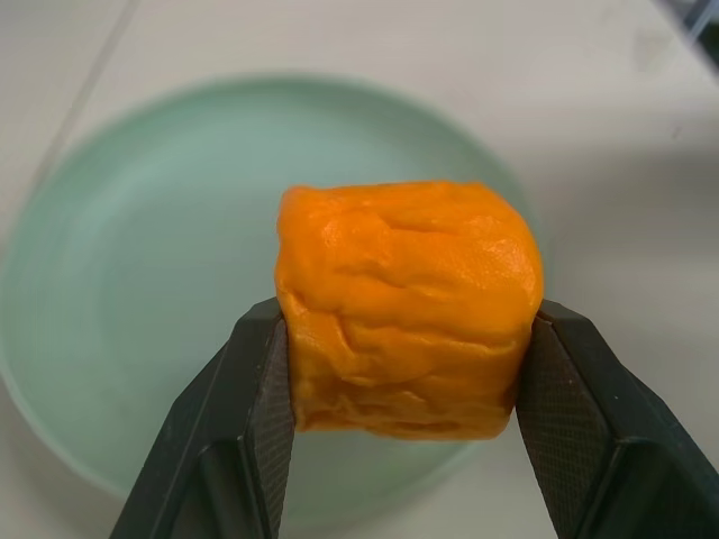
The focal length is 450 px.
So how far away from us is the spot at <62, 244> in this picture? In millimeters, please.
172
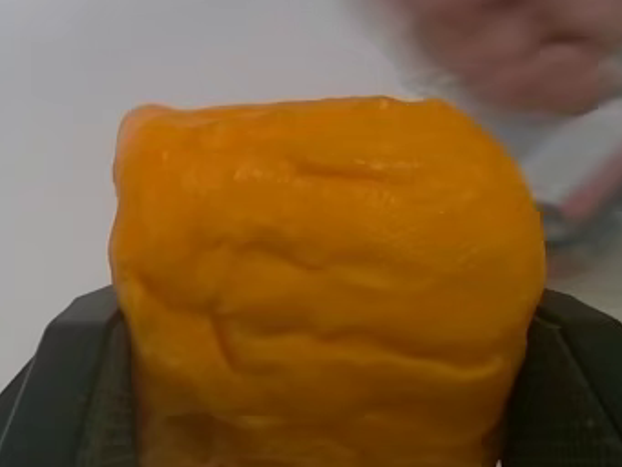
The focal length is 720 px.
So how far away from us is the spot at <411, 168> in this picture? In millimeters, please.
80
